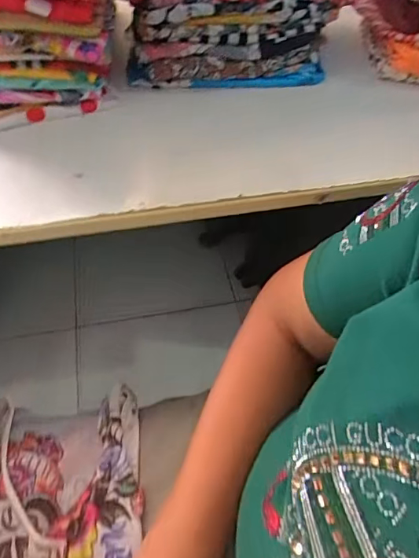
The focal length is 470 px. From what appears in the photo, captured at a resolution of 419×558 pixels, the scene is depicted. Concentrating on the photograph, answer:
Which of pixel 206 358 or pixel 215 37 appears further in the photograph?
pixel 206 358

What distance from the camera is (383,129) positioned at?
0.62 m

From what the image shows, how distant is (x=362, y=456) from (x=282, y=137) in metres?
0.48

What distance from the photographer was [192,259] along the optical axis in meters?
1.13

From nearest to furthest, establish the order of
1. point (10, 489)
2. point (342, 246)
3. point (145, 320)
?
point (342, 246), point (10, 489), point (145, 320)

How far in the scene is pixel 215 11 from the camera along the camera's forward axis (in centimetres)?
50.5

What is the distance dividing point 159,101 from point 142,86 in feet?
0.09

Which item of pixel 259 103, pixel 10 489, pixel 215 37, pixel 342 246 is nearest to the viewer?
pixel 342 246

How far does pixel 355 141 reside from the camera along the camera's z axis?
0.63 meters

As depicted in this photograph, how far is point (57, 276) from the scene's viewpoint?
1.07 metres

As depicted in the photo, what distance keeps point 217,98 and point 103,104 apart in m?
0.14

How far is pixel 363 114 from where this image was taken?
613mm

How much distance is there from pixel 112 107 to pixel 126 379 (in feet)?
2.49

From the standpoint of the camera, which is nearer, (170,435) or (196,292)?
(170,435)

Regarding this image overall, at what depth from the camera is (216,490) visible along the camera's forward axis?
402 millimetres

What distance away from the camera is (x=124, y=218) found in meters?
0.44

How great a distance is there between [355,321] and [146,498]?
0.27 meters

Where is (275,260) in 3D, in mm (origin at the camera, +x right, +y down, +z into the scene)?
(162, -49, 1183)

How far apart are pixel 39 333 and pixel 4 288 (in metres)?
0.15

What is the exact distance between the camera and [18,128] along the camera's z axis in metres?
0.53

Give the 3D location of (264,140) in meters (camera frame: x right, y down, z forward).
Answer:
(0.076, -0.192, 0.636)

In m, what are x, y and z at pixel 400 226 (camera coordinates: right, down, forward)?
(0.117, -0.033, 0.296)

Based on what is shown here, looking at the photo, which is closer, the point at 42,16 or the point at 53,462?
the point at 42,16
